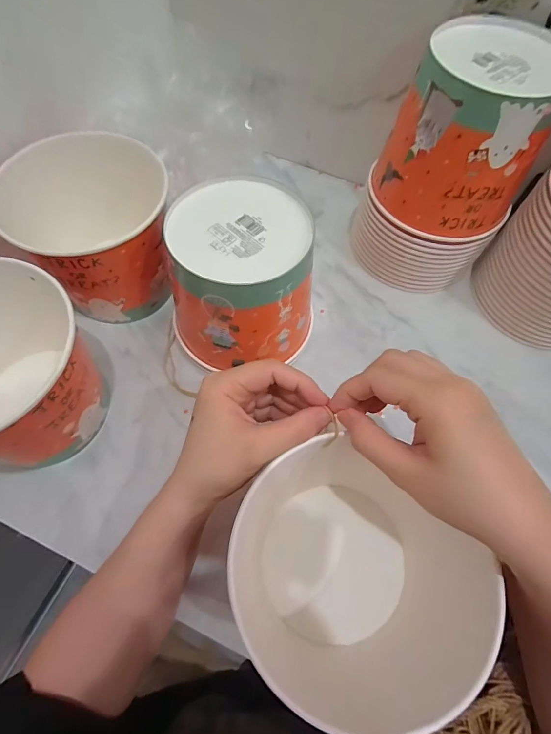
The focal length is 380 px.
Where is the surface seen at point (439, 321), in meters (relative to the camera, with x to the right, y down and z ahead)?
(0.207, -0.057, 0.477)

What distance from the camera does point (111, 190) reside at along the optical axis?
1.588ft

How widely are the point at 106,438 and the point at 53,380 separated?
0.132 meters

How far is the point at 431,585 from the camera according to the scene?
0.321m

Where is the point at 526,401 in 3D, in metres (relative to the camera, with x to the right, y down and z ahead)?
(0.290, 0.041, 0.435)

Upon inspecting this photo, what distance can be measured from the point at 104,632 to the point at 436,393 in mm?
287

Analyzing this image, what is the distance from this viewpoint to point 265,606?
0.322m

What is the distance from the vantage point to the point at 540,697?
247mm

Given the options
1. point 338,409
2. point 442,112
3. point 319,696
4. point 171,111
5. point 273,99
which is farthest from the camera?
point 273,99

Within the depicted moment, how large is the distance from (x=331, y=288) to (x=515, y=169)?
0.215m

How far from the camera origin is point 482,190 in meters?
0.371

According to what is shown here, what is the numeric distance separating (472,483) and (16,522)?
38.9 centimetres

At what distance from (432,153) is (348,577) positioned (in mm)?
399

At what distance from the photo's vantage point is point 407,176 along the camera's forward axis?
15.38 inches

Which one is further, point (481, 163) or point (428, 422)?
point (481, 163)

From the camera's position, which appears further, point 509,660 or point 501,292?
point 501,292

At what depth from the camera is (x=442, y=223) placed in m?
0.404

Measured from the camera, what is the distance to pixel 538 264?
1.321ft

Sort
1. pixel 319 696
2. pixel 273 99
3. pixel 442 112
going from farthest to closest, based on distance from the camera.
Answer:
1. pixel 273 99
2. pixel 442 112
3. pixel 319 696

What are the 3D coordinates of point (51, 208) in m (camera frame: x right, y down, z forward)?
(-0.255, -0.179, 0.431)

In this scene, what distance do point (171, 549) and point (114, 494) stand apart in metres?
0.130

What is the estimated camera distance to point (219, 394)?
0.257 meters
